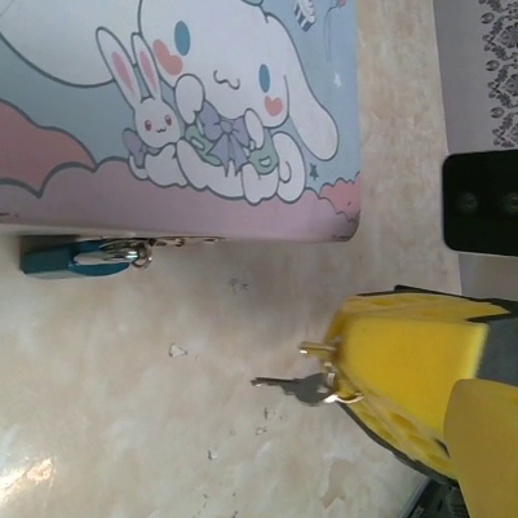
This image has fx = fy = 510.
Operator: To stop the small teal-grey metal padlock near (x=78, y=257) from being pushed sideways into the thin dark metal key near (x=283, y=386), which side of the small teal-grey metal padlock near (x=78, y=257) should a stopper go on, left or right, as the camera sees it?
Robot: right
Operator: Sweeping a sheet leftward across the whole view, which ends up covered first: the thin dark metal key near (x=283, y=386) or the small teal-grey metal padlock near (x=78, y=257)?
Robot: the thin dark metal key
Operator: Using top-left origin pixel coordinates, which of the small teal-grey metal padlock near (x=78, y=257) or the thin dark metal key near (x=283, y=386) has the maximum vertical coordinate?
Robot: the thin dark metal key
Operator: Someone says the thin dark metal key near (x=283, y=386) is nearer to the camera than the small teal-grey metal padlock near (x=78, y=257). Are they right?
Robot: no
